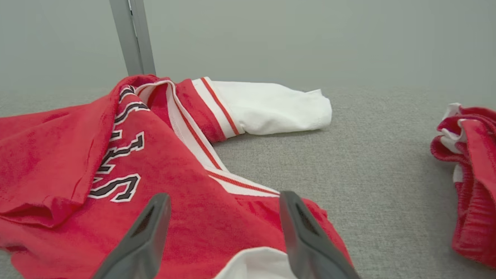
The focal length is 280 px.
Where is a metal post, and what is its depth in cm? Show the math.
Pixel: (131, 29)
Opposite edges: (115, 28), (146, 23)
Apparent size = √((146 − 115)² + (28 − 23)²) = 31 px
True size ≈ 7.4 cm
Distance from the camera = focal length × true size ÷ apparent size = 280 × 7.4 ÷ 31 = 66.8 cm
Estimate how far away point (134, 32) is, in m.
0.625
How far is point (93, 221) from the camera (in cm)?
18.7
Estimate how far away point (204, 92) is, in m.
0.264
